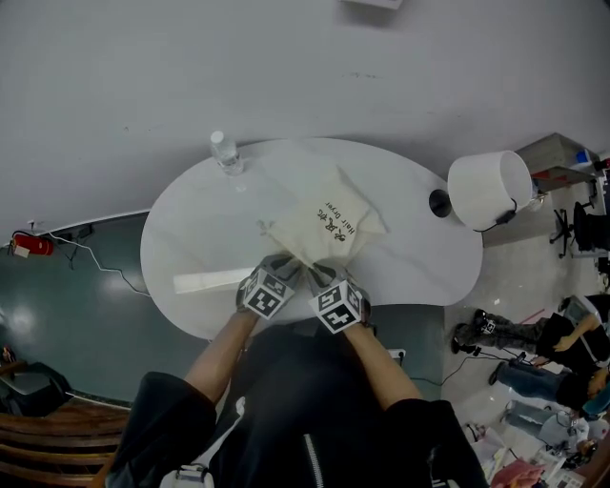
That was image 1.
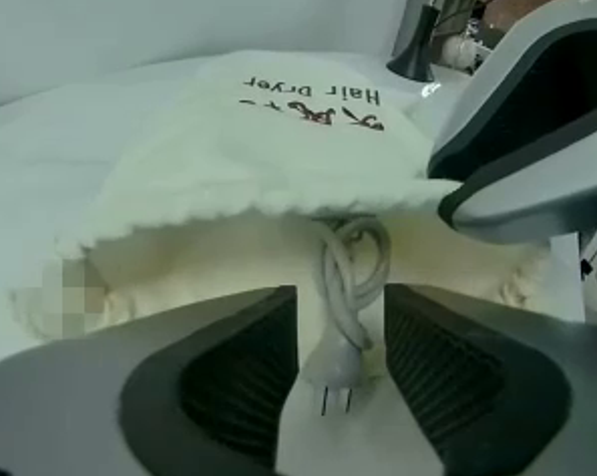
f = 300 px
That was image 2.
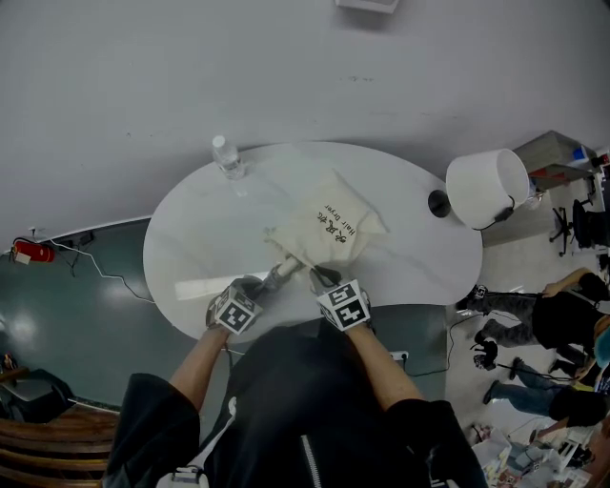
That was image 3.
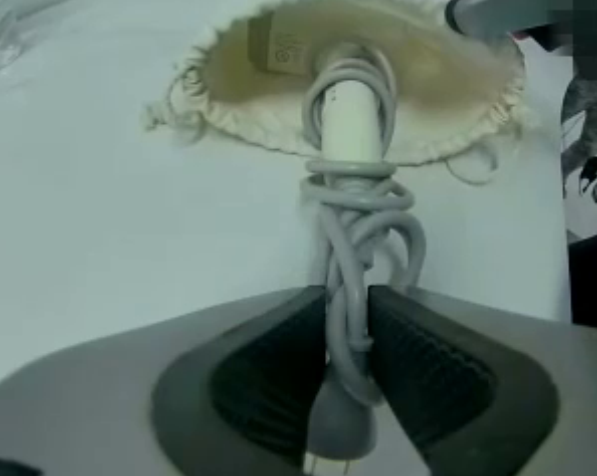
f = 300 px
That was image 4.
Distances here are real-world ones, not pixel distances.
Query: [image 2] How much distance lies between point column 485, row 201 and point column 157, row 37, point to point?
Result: 42.9 cm
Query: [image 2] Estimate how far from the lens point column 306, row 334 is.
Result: 15.4 cm
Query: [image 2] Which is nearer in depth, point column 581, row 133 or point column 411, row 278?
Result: Point column 581, row 133
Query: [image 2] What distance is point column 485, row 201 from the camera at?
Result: 8.3 cm
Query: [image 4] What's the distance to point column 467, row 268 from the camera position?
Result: 16.3 cm
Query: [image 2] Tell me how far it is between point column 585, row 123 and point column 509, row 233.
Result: 4.2 cm
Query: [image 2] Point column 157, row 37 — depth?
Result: 32.9 cm
